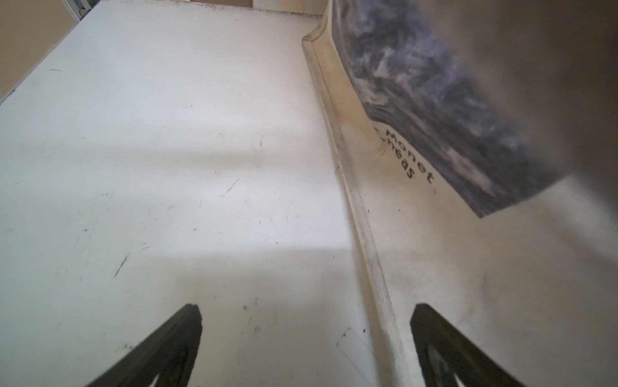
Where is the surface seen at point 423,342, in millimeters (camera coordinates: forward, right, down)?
(85, 45, 55)

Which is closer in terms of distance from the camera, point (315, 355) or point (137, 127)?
point (315, 355)

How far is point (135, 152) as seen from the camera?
0.17m

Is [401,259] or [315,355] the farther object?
[401,259]

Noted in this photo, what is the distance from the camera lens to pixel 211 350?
0.12 metres

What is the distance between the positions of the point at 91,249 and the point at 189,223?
58mm

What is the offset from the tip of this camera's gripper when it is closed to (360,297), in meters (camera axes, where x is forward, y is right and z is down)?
(0.044, 0.034, 0.012)

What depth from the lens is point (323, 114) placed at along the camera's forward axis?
21.7 centimetres

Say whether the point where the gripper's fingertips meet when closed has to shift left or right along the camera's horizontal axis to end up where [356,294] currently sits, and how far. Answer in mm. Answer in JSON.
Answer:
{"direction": "right", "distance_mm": 31}

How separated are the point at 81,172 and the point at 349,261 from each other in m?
0.21

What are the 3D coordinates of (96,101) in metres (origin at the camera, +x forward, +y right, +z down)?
(0.199, -0.197, -0.079)

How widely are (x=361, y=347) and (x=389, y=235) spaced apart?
0.234 ft

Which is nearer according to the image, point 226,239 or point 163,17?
point 226,239

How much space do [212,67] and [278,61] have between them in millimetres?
74

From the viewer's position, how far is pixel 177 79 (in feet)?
0.74

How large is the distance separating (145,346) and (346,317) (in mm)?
102

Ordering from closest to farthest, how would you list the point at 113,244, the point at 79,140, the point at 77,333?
1. the point at 77,333
2. the point at 113,244
3. the point at 79,140

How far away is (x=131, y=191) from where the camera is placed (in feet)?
0.52

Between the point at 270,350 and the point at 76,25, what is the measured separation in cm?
39.4

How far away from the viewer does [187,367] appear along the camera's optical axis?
84 mm

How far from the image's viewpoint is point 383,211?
0.17 m

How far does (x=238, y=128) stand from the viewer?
0.645 ft

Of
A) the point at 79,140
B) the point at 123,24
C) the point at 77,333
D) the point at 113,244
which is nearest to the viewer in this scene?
the point at 77,333

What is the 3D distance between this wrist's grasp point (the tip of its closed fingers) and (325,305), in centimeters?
4.4

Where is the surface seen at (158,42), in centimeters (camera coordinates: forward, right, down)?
(25.6, -17.9, -16.7)

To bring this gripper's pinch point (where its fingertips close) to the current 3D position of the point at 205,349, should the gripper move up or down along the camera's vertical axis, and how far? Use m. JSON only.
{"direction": "down", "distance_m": 0.029}

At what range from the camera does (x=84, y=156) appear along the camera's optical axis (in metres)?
0.17
